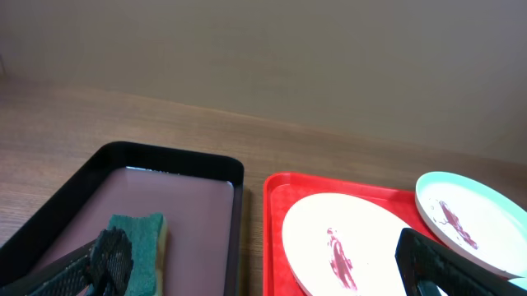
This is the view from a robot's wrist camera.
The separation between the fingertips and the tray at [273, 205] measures 274 millimeters.
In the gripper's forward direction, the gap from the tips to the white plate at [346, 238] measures 178 millimeters.
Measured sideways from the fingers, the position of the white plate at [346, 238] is 102 millimeters to the right.
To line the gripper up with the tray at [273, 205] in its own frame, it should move 13 millimeters to the right and 158 millimeters down.
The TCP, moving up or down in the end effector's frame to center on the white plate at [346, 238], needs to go 174 millimeters down.
